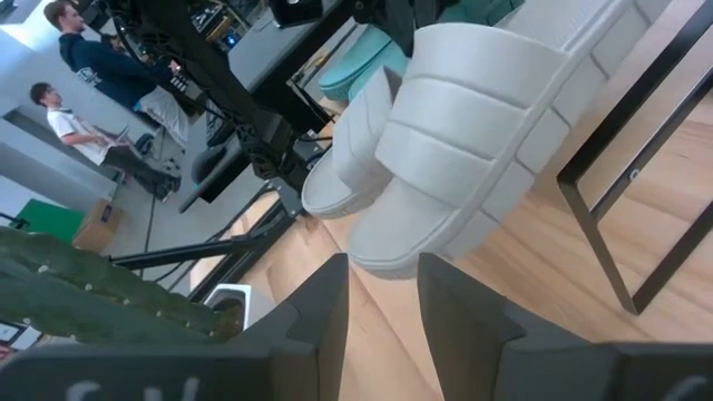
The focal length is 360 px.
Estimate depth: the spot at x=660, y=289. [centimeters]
About 27.9 centimeters.
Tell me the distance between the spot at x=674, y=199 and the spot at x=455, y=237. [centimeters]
About 26.2 centimeters.
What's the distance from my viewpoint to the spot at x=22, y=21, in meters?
About 4.370 meters.
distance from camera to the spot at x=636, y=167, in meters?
About 0.202 meters.
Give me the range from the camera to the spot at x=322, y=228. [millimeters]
About 611 millimeters.
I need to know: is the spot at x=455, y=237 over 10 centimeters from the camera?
Yes.
